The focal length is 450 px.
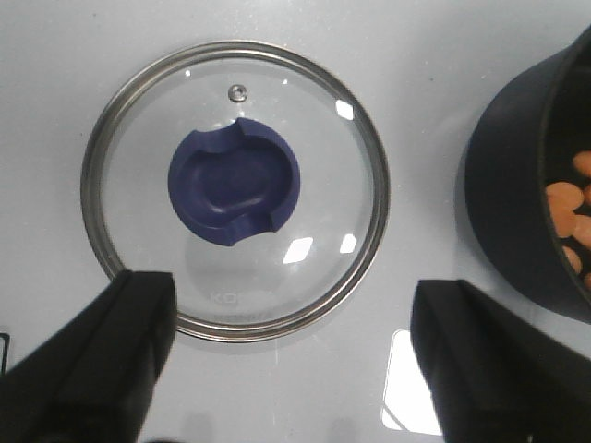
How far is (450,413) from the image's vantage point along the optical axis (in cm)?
8.3

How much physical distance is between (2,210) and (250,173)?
0.15 meters

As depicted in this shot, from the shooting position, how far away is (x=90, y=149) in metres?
0.26

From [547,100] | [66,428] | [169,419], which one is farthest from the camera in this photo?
[169,419]

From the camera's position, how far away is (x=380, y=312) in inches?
10.70

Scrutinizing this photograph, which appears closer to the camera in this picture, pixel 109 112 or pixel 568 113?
pixel 109 112

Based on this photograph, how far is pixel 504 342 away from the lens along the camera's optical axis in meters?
0.08

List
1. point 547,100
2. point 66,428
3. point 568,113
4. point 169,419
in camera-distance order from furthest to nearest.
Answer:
point 568,113, point 169,419, point 547,100, point 66,428

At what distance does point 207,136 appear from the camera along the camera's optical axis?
21.4cm

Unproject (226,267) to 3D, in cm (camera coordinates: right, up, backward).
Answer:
(-4.1, -3.9, -26.6)

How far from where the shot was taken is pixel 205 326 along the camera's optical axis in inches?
10.21

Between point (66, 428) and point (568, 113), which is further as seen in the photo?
point (568, 113)

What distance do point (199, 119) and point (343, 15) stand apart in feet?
0.36

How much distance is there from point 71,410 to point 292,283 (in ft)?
0.67

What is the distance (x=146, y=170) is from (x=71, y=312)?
0.296ft

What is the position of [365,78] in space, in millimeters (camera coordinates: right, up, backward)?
(42, 75, -279)

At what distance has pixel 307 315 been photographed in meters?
0.27

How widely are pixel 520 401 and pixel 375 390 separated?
0.21 m

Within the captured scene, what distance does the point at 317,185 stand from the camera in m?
0.27

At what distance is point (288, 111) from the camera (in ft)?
0.90

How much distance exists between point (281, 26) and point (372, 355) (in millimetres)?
206

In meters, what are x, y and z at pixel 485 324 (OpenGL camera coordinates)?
(0.037, -0.024, -0.089)

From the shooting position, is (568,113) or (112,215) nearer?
(112,215)
